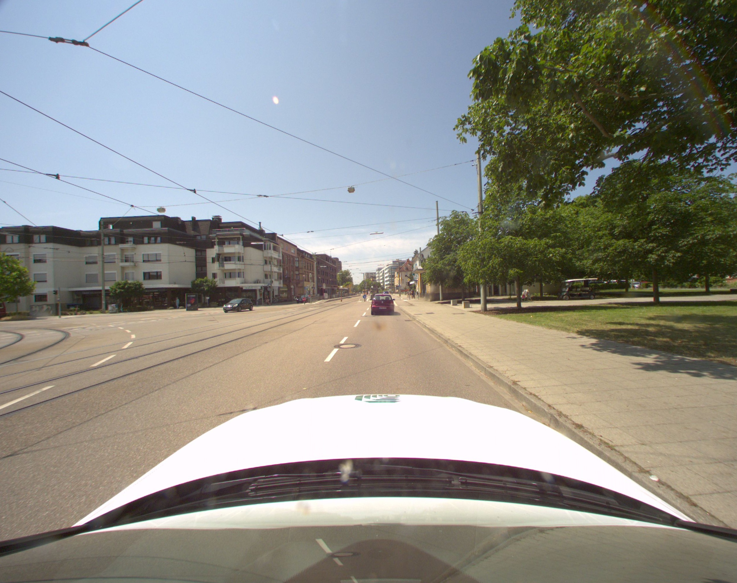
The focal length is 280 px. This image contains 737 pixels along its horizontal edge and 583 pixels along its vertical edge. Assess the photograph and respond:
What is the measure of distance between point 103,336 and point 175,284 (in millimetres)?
36568

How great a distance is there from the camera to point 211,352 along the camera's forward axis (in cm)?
809

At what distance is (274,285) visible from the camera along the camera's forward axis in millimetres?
53826

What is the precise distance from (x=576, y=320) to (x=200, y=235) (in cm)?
5469

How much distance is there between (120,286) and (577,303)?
5145cm

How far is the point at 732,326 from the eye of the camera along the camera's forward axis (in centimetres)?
770

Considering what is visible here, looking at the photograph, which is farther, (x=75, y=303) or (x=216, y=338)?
(x=75, y=303)

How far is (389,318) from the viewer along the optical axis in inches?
640

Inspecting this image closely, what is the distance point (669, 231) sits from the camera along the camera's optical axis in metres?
15.3

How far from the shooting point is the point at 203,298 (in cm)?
4838

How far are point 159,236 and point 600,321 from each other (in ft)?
174

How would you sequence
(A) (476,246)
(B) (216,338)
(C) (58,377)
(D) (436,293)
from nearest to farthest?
(C) (58,377)
(B) (216,338)
(A) (476,246)
(D) (436,293)

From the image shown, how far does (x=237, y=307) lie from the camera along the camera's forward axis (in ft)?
98.4

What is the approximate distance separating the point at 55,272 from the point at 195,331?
45.4m

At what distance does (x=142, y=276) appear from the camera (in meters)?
42.6

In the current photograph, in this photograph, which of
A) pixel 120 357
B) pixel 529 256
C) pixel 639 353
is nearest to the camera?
pixel 639 353

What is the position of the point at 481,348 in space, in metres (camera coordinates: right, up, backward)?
(2.65, -1.41, -6.78)

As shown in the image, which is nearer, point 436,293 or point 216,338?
point 216,338

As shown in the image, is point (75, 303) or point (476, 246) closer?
point (476, 246)

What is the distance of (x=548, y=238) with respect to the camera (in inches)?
592

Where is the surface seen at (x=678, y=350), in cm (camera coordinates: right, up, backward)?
(584, -115, -528)

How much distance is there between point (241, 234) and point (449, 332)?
47060mm

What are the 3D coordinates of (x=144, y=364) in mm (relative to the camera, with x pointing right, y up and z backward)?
(-5739, -1843, -6896)
